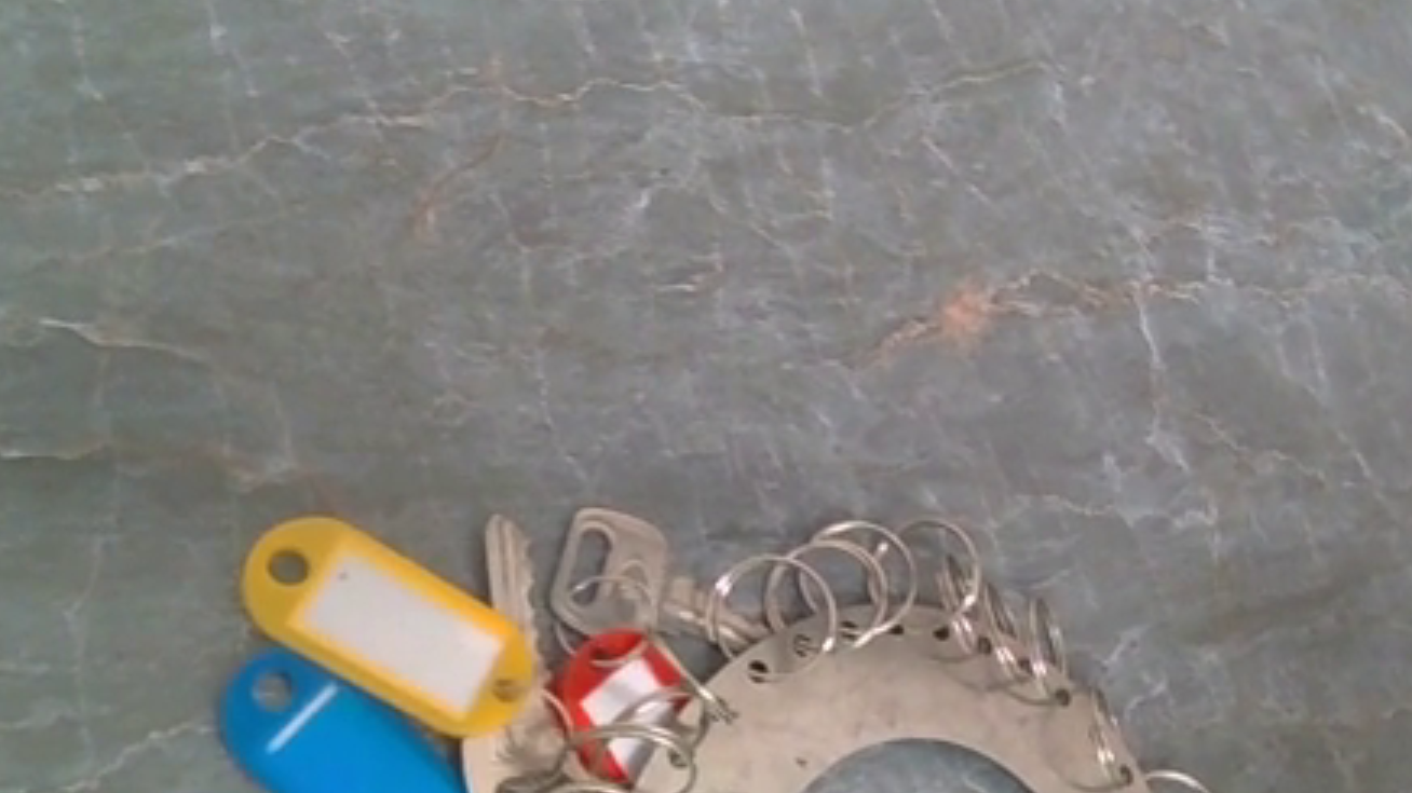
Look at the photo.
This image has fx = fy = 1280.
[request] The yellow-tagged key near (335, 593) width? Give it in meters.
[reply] 0.021 meters.
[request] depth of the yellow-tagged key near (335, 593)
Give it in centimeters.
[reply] 20.0 centimeters.
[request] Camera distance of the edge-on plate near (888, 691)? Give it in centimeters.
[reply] 24.8 centimeters.
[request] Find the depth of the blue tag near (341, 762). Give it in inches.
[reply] 7.6 inches.
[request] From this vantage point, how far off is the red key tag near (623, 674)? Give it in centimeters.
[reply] 22.2 centimeters.
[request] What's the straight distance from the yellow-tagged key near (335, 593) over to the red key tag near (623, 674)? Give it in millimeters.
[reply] 51 millimeters.
